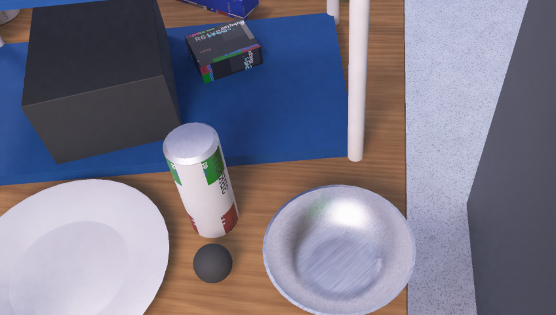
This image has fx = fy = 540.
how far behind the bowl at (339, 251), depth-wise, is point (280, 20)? 24.2cm.
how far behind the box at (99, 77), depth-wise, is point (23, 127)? 10.4cm.
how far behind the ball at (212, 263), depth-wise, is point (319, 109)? 14.8cm.
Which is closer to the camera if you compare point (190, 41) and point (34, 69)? Point (34, 69).
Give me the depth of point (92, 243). 59.3cm.
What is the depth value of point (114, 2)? 69.4cm.
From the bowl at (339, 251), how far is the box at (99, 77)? 32.4cm.
